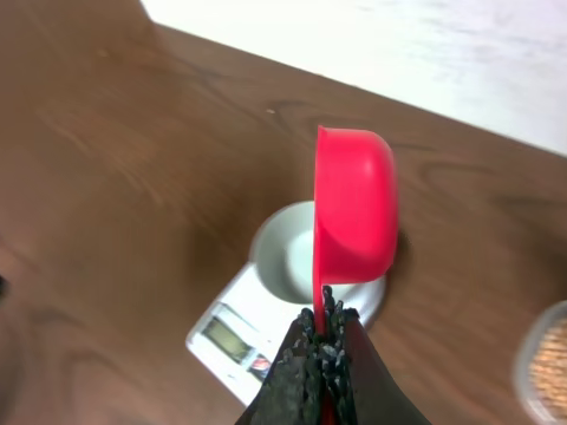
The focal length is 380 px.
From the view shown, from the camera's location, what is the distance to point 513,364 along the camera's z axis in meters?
0.354

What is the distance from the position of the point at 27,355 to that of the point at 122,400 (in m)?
0.160

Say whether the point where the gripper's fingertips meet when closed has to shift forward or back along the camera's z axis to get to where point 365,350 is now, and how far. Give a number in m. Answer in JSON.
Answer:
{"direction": "back", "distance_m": 0.021}

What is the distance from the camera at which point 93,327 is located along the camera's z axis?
0.506 meters

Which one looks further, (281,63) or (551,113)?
(281,63)

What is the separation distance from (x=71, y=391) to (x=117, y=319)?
90mm

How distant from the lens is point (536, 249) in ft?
1.344

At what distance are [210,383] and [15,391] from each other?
0.249m

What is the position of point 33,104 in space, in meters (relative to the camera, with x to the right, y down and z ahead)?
(-0.544, -0.237, 0.877)

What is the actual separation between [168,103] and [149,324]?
437 mm

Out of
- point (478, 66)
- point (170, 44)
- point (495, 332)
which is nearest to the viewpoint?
point (495, 332)

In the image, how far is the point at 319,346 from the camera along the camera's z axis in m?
0.083

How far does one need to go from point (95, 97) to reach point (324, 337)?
0.883m

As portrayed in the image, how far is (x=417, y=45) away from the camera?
0.498 metres

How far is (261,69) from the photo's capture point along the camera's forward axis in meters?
0.736

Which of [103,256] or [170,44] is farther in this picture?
[170,44]

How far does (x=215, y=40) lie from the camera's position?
82.7 centimetres

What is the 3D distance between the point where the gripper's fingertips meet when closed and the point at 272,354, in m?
0.330

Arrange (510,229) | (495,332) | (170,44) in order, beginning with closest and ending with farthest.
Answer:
(495,332) < (510,229) < (170,44)

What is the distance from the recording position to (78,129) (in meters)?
0.773

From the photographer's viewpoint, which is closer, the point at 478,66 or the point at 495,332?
the point at 495,332

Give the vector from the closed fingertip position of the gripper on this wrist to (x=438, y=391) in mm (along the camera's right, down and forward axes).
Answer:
(144, 140, 265)

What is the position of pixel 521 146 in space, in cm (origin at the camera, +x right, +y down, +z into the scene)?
(32.2, -8.9, 48.9)

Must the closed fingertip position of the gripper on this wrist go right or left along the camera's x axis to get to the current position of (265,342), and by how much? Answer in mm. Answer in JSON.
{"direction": "left", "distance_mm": 26}

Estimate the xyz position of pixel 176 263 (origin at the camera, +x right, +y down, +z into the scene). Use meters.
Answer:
(-0.142, 0.069, 0.528)

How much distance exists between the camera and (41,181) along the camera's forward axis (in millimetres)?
708

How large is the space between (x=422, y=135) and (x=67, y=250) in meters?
0.551
